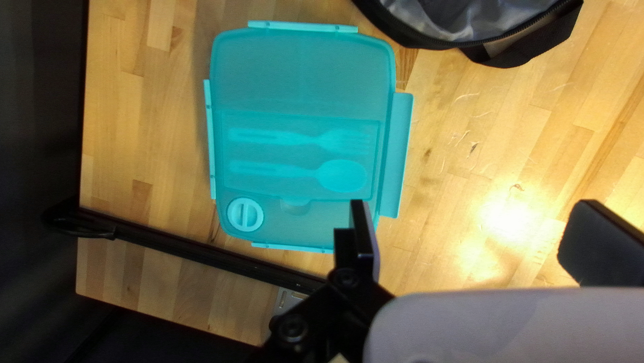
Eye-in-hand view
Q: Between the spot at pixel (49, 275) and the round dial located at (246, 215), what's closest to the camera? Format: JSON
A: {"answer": "round dial located at (246, 215)"}
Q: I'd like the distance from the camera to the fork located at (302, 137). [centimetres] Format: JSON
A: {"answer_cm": 36.1}
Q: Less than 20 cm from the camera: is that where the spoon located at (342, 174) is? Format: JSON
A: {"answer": false}
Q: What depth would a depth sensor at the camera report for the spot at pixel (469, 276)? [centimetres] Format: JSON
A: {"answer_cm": 48.4}
